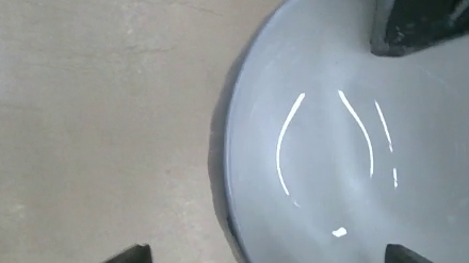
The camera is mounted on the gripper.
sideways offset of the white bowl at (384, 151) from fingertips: Right by 4.7cm.
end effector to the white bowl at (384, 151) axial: 4.9cm.
